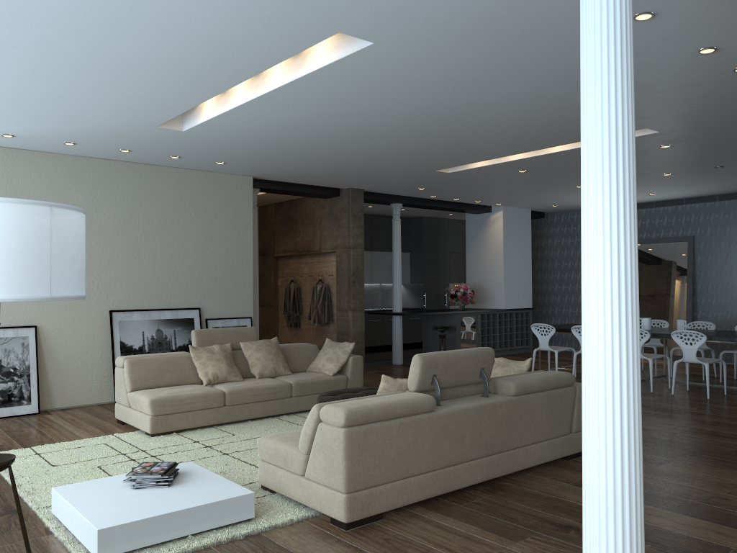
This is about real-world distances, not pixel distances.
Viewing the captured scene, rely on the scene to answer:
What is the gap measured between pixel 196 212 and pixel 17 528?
17.7ft

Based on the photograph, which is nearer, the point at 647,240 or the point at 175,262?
the point at 175,262

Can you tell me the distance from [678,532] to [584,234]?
8.14 ft

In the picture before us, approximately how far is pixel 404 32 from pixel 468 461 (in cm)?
284

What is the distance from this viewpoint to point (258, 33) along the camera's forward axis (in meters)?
4.01

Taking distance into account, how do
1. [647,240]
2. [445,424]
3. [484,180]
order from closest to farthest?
[445,424]
[484,180]
[647,240]

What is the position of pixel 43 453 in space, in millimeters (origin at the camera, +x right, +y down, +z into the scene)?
(-2730, 1490, 5362)

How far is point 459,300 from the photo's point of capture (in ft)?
40.5

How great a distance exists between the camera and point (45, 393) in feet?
24.2

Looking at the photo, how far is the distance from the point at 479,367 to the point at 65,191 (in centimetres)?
551

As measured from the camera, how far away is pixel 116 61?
4.49 m

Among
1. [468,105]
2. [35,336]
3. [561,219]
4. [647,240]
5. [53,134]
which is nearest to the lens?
[468,105]

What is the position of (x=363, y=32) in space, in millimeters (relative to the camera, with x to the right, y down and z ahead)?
(-34, -1531, 4011)

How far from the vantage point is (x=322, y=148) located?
736 cm

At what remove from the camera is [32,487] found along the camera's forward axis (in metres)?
4.46

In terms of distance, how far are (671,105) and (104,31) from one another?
4672mm

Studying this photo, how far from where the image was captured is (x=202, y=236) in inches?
340

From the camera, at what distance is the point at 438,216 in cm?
1457

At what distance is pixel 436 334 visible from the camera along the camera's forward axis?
40.3 ft

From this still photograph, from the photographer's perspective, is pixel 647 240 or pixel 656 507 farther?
pixel 647 240

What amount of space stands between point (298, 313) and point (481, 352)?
23.3ft

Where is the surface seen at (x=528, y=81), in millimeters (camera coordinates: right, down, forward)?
(1253, -1524, 4995)

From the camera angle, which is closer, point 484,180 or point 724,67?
point 724,67
